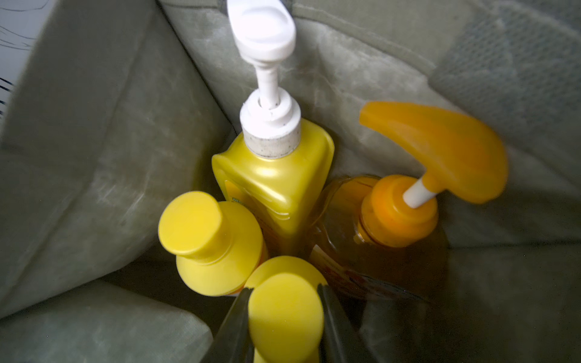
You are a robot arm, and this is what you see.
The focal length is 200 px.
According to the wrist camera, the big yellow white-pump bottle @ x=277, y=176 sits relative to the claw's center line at 3.6 centimeters up.
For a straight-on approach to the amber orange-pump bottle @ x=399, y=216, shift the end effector 5.8 centimeters to the right and 2.6 centimeters up.
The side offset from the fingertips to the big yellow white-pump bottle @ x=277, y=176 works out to 0.5 centimeters to the left.
